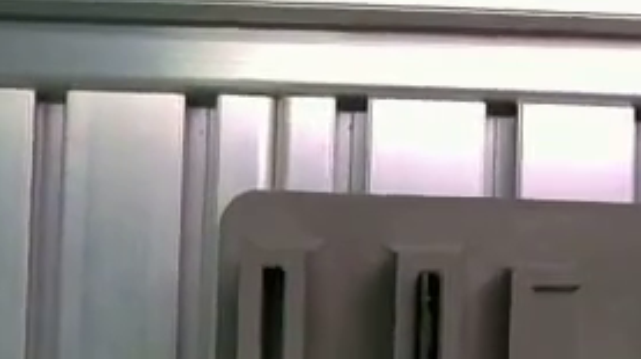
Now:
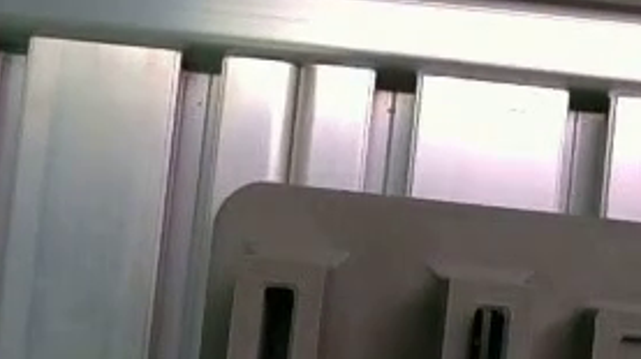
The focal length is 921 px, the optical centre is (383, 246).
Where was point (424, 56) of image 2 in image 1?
[373, 85]
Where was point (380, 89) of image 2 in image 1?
[341, 111]
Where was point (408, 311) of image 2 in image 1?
[371, 279]
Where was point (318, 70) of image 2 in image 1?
[291, 101]
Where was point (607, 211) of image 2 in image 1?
[521, 193]
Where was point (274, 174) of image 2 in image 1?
[263, 183]
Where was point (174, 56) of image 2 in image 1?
[179, 97]
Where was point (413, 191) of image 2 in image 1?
[370, 188]
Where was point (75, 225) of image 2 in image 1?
[113, 234]
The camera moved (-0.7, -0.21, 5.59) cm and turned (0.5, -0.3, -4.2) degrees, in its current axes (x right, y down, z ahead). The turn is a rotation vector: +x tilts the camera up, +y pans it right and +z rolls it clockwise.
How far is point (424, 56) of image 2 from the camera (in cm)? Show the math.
In image 1: (373, 85)
Lens distortion: small
Without the rotation = (373, 85) rotated by (-0.5, 0.3, 4.2) degrees = (389, 93)
Shift in y = 93 - 56 = 37 px
Pixels from centre = 93 - 246 = -153 px
Depth = (focal length × move down - pixels from centre × move ahead) / shift = (921 × (-0.21) - (-153) × 5.59) / 37 = (-193.41 - (-855.27)) / 37 = 661.86 / 37 = 17.9 cm
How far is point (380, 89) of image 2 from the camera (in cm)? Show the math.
In image 1: (341, 111)
Lens distortion: small
Without the rotation = (341, 111) rotated by (-0.5, 0.3, 4.2) degrees = (356, 117)
Shift in y = 117 - 89 = 28 px
Pixels from centre = 117 - 246 = -129 px
Depth = (focal length × move down - pixels from centre × move ahead) / shift = (921 × (-0.21) - (-129) × 5.59) / 28 = (-193.41 - (-721.11)) / 28 = 527.7 / 28 = 18.8 cm
